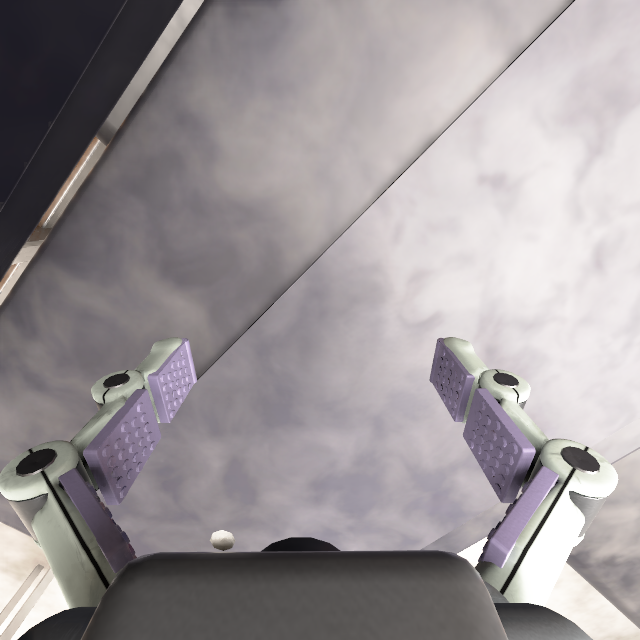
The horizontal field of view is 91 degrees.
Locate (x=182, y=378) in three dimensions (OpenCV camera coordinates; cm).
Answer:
(-5.6, 2.4, 12.7)

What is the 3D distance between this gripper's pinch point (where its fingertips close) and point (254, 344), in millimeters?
69

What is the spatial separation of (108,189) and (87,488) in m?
0.157

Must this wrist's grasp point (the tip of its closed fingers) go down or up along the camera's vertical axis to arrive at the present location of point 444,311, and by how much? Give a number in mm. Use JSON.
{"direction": "up", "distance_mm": 22}

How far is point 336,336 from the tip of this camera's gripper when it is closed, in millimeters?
58

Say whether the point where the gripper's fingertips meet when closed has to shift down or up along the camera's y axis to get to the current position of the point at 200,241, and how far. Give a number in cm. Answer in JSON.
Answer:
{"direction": "up", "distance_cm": 6.2}

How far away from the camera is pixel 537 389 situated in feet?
0.690

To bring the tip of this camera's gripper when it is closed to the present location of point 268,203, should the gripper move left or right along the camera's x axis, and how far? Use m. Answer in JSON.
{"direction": "left", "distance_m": 0.025}

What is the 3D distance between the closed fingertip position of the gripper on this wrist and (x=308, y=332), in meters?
0.055

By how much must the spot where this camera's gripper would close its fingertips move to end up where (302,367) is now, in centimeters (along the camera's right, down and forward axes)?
(-0.9, 1.4, 6.3)

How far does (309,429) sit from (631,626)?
106.97 inches

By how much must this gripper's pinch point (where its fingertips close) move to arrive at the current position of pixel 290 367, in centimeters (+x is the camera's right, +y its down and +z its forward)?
(-1.6, 1.4, 6.3)

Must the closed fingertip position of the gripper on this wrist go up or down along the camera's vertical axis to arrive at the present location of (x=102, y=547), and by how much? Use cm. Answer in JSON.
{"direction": "down", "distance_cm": 2.6}

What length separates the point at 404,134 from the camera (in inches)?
6.23

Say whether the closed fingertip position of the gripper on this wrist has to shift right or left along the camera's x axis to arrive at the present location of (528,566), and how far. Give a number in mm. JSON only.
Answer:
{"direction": "right", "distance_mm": 43}

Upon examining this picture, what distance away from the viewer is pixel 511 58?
0.147m

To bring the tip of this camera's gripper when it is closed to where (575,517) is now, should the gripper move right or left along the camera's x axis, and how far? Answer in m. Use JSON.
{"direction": "right", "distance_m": 0.062}

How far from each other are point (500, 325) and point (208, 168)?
19.2 centimetres

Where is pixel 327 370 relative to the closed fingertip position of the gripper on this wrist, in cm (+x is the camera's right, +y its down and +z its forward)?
(0.8, 1.6, 6.4)

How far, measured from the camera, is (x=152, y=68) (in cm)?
16.2
